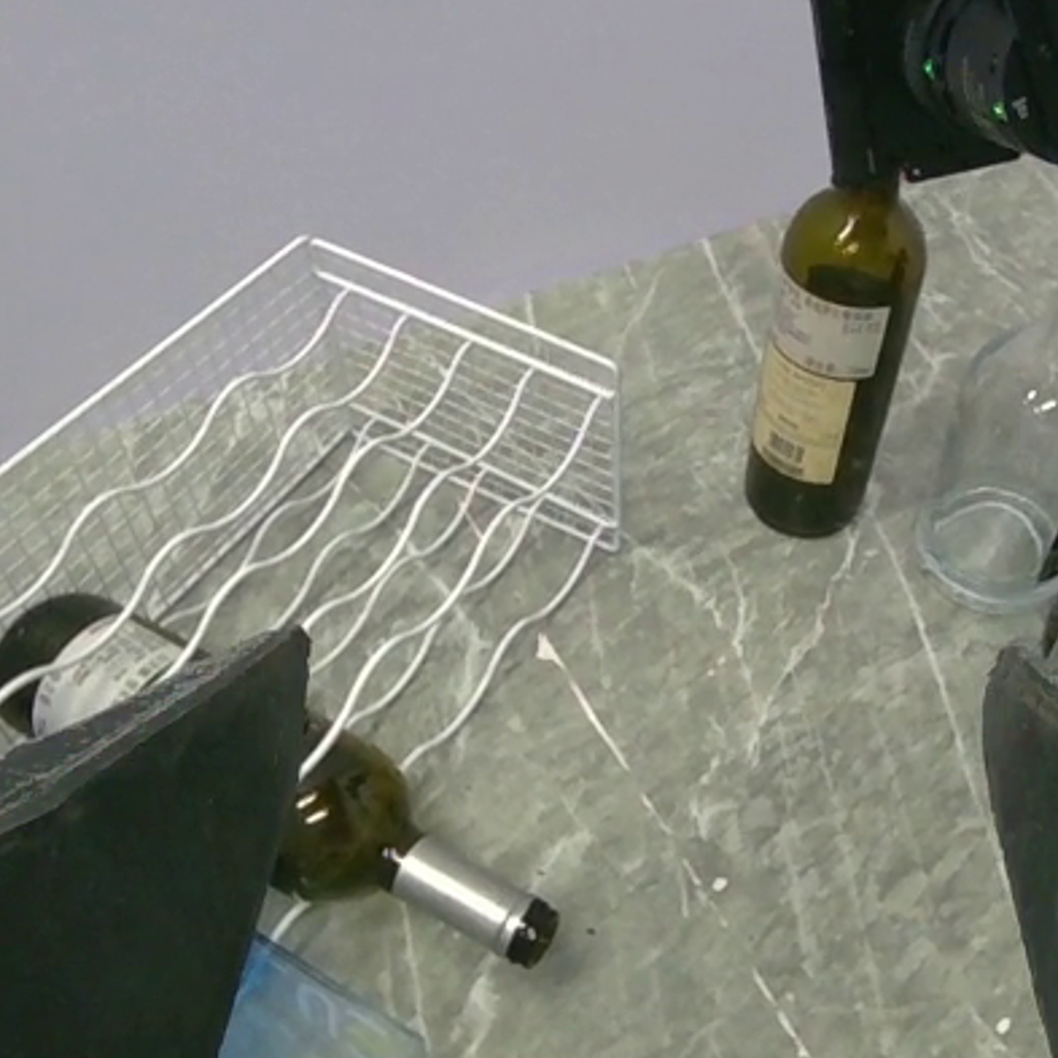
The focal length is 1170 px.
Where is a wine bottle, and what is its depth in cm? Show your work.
Pixel: (857, 232)
Edges: (765, 340), (897, 364)
Apparent size = sqrt((897 - 765)**2 + (364 - 340)**2) = 134 px
Physical size ~ 7.0 cm
Depth = focal length * physical size / apparent size = 1170 * 7.0 / 134 = 61.1 cm
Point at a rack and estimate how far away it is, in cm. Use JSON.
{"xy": [340, 472], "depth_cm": 71.7}
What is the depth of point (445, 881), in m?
0.496
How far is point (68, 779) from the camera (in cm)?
9.2
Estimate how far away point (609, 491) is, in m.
0.722
